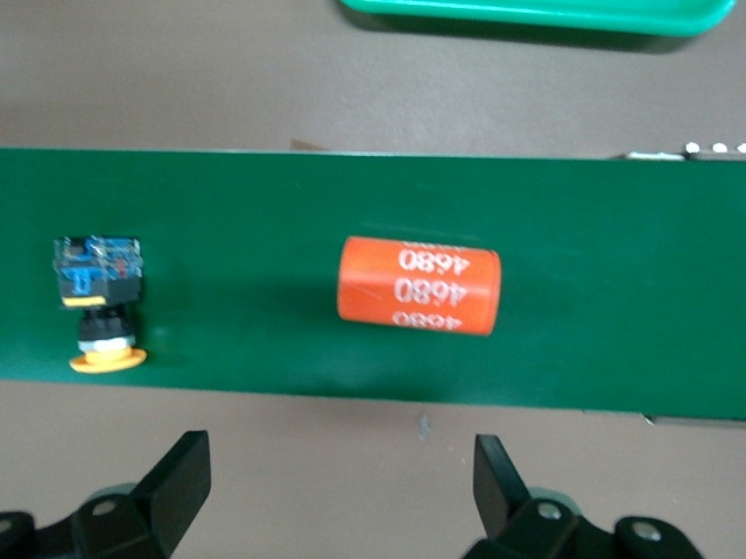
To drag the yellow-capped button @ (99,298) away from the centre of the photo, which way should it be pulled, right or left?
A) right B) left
B) left
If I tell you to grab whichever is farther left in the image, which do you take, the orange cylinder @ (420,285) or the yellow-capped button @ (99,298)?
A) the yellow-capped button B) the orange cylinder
A) the yellow-capped button
